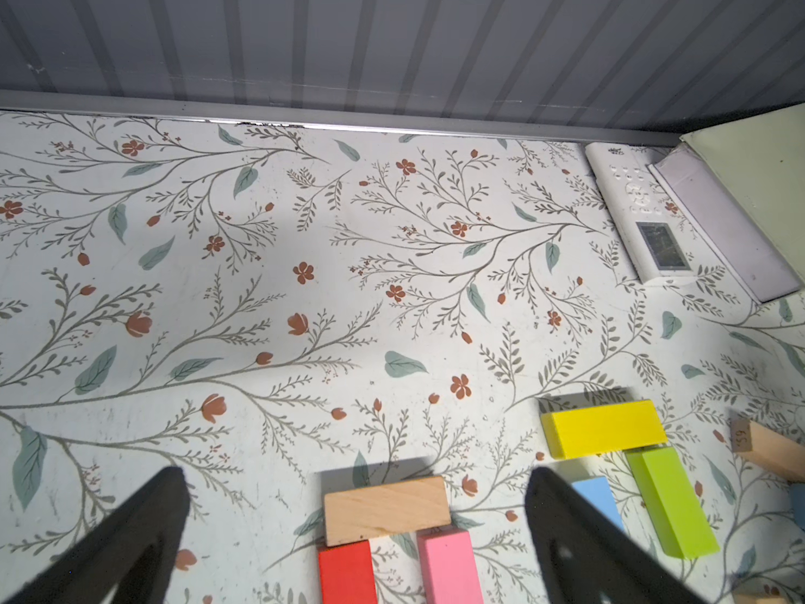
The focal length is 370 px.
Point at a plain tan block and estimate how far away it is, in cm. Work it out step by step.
Location: (400, 507)
Edges: (325, 520), (446, 500)
Size in the image = √((446 − 325)² + (520 − 500)²) = 123 px
Actual size ≈ 7.4 cm
Depth = focal length × actual size / size in the image = 370 × 7.4 / 123 = 22.3 cm
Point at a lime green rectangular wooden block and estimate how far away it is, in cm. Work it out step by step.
Location: (675, 512)
Edges: (648, 511), (694, 492)
Size in the image = √((694 − 648)² + (511 − 492)²) = 50 px
Actual size ≈ 3.4 cm
Depth = focal length × actual size / size in the image = 370 × 3.4 / 50 = 25.2 cm
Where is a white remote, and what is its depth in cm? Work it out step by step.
Location: (635, 194)
Edges: (614, 145), (674, 284)
Size in the image = √((674 − 614)² + (284 − 145)²) = 151 px
Actual size ≈ 15.1 cm
Depth = focal length × actual size / size in the image = 370 × 15.1 / 151 = 37.0 cm
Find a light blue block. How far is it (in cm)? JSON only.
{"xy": [596, 489], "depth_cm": 24.3}
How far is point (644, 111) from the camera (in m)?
0.460
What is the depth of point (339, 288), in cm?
28.6
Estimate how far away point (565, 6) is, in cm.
33.3
